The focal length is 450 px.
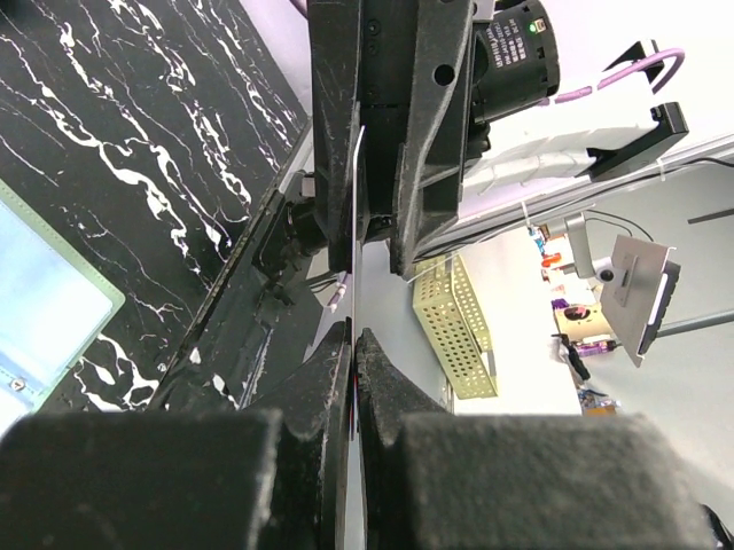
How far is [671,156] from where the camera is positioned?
636mm

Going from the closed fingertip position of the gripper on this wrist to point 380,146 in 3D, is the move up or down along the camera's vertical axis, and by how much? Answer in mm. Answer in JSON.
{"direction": "up", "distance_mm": 79}

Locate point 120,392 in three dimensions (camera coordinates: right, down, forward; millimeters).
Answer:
(-147, 71, 275)

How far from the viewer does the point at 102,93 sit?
13.08 inches

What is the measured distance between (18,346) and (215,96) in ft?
1.081

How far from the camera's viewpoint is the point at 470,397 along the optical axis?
92.7 centimetres

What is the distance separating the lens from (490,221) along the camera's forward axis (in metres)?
0.765

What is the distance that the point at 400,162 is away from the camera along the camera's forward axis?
0.163 meters

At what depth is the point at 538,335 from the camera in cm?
257.4

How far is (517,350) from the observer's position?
2.532 meters

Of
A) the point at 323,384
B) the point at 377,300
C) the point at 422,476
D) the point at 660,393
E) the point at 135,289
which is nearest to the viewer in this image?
the point at 422,476

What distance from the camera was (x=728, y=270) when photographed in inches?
106.76

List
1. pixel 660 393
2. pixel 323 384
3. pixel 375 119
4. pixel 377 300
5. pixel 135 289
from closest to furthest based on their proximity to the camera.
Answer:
1. pixel 323 384
2. pixel 375 119
3. pixel 135 289
4. pixel 377 300
5. pixel 660 393

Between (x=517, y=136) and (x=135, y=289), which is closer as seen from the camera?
(x=135, y=289)

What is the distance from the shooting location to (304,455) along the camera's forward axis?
0.143 ft

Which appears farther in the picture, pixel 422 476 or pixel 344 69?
pixel 344 69

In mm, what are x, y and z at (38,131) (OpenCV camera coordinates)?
(-200, -92, 277)

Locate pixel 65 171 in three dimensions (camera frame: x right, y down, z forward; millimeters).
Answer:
(-189, -69, 286)

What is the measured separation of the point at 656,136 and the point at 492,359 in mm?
666

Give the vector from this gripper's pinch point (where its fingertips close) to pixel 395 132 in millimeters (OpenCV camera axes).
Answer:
(18, -84, 53)

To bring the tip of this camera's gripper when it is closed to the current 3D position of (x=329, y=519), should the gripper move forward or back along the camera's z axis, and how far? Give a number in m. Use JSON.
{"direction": "back", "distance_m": 0.083}

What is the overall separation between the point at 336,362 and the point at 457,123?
0.133 meters

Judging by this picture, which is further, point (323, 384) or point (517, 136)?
point (517, 136)

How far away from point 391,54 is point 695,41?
626 millimetres

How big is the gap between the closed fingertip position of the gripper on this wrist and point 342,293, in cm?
43.6

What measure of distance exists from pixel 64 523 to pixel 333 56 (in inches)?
6.93

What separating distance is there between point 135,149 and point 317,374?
0.320 meters
